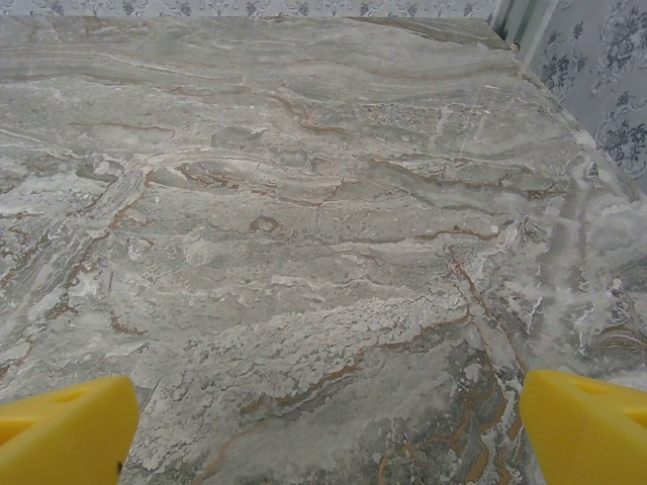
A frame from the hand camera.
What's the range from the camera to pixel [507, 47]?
About 0.363 m.
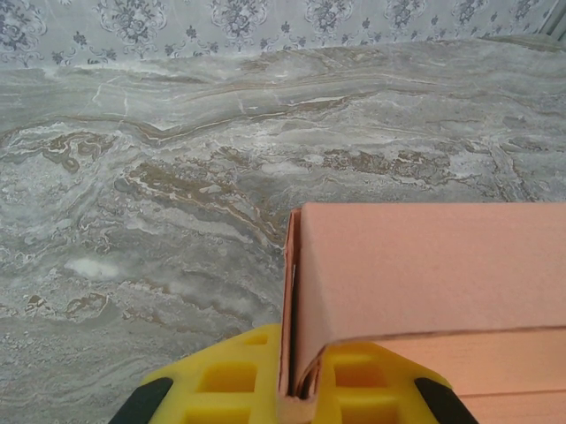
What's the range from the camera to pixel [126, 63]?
About 0.370 m.
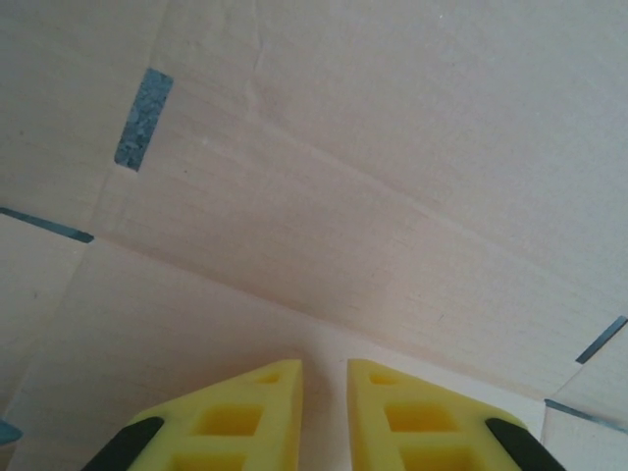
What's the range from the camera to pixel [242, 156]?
About 0.087 m.
